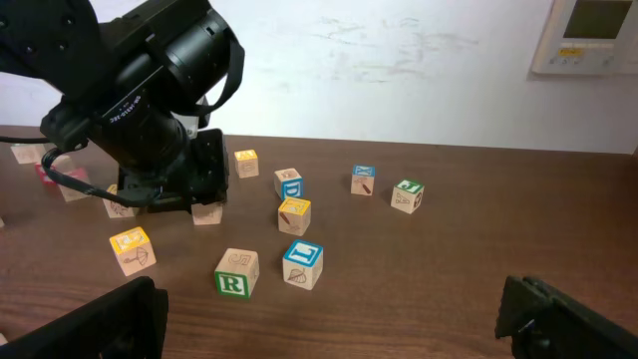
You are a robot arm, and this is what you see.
What's the camera depth reading for the wooden block @ column 132, row 245? Round it.
12 inches
